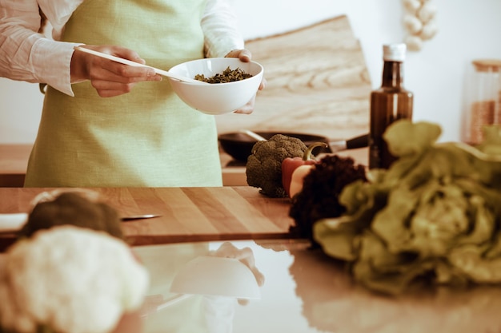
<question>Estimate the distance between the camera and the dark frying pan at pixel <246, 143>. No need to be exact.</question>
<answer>2.6 m.</answer>
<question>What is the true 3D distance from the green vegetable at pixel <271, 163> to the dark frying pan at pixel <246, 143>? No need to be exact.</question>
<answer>0.7 m.</answer>
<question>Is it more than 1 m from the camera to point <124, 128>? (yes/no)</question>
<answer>Yes.</answer>
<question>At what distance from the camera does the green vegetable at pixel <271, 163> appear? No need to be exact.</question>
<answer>1.9 m.</answer>
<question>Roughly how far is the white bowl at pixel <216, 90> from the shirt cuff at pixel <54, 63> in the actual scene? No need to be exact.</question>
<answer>0.3 m.</answer>
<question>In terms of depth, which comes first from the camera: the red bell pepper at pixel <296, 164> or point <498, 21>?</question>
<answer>The red bell pepper at pixel <296, 164>.</answer>
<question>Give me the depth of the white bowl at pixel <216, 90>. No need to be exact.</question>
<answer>2.0 m.</answer>
